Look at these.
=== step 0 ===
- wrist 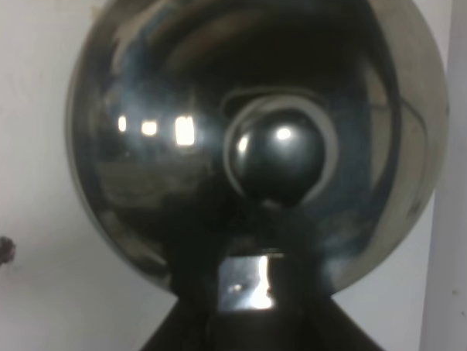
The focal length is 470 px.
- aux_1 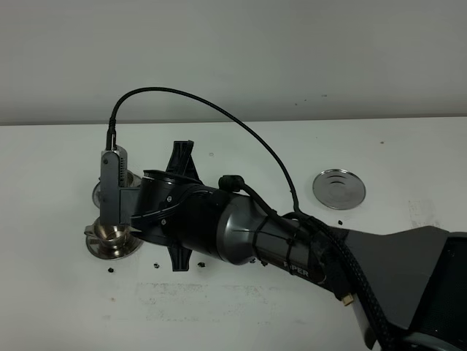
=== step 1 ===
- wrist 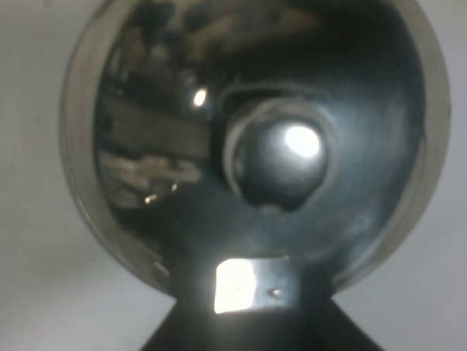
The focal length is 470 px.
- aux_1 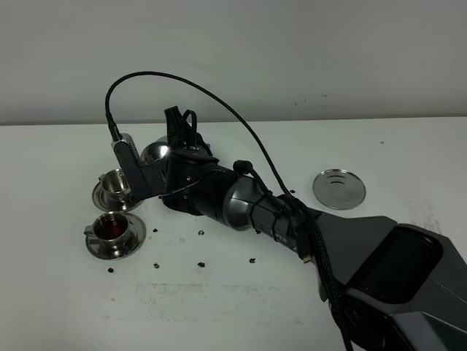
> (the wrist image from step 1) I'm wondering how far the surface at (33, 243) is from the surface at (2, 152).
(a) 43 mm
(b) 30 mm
a
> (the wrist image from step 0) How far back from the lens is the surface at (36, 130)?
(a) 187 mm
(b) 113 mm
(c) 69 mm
a
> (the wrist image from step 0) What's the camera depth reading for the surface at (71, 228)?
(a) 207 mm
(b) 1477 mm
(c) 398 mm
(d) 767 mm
a
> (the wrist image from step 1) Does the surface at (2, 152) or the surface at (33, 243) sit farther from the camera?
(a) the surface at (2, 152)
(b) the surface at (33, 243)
b
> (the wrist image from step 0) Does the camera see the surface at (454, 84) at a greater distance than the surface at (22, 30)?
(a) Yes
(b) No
a
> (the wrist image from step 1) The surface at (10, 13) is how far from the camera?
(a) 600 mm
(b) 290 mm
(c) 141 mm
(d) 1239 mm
c
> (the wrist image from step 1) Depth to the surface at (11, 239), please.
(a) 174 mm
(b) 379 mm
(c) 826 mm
a
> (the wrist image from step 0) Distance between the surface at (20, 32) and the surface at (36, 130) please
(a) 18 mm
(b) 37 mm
b
